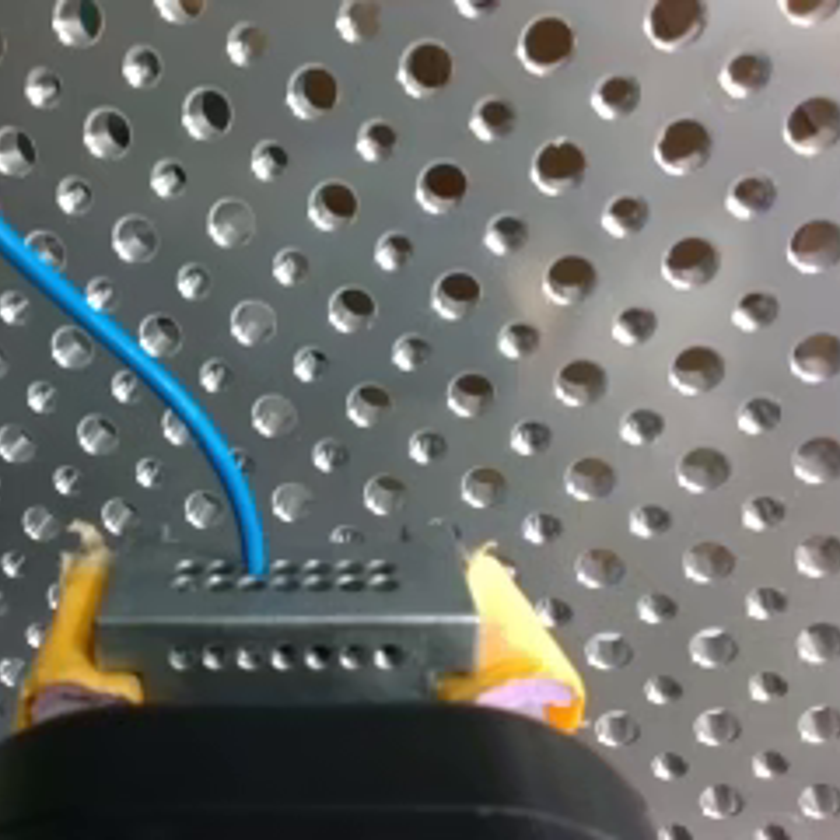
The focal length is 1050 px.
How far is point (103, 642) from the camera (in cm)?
11.3
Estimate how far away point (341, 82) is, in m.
0.185
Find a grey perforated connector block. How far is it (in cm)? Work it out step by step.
Location: (337, 631)
Opposite edges: (98, 626), (476, 617)
Size in the image = sqrt((476 - 98)^2 + (626 - 617)^2) = 378 px
Physical size ≈ 4.0 cm
Distance = focal length * physical size / size in the image = 1050 * 4.0 / 378 = 11.1 cm
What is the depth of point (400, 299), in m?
0.199
